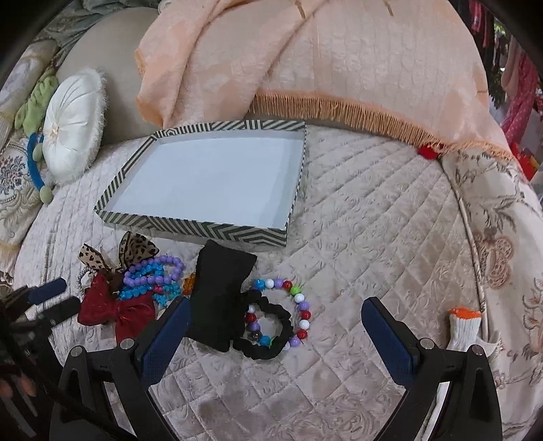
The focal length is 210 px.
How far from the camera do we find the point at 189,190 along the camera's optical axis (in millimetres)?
296

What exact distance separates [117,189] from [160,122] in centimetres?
24.6

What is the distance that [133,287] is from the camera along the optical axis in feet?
0.628

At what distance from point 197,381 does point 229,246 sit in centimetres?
15.5

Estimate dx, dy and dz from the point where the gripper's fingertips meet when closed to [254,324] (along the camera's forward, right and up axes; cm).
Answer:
(5.4, -1.8, -4.1)

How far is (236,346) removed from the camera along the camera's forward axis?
172mm

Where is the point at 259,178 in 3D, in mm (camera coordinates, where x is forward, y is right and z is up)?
(295, -20, 91)

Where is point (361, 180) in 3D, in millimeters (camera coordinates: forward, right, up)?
(283, 131, 90)

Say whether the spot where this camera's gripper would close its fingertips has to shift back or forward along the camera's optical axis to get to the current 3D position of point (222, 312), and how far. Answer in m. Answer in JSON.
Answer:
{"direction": "forward", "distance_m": 0.024}

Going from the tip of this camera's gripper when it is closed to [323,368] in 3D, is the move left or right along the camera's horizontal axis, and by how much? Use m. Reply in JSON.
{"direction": "right", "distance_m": 0.045}

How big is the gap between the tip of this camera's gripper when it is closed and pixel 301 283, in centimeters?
8.6

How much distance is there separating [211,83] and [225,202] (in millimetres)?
281

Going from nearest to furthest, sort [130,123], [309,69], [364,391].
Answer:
[364,391] < [309,69] < [130,123]

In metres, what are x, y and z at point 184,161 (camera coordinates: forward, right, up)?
(0.338, -0.160, 0.143)

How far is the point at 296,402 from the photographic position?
14.5 centimetres

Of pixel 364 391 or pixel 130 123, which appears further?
pixel 130 123

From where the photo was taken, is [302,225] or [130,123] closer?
[302,225]

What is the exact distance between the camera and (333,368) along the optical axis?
0.160 m

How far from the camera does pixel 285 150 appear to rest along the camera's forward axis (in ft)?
1.074

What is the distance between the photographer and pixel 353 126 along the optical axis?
0.353m

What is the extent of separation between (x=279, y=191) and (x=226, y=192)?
0.076 meters

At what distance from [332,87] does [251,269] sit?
34.6 centimetres

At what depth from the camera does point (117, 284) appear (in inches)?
7.70

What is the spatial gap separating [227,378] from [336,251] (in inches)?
6.88

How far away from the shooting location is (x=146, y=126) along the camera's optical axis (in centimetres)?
47.1

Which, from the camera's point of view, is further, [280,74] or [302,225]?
[280,74]

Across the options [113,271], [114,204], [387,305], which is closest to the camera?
[387,305]
